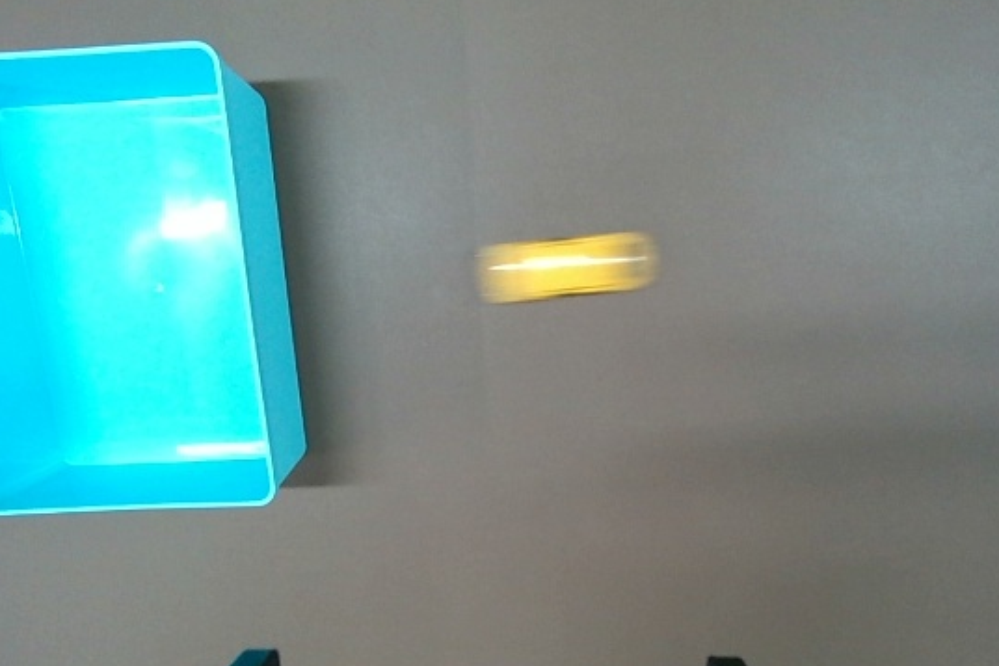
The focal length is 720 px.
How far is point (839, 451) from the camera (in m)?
0.62
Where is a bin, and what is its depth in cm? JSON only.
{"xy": [268, 250], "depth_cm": 56.0}
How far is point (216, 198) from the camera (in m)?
0.58
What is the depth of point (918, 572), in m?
0.64
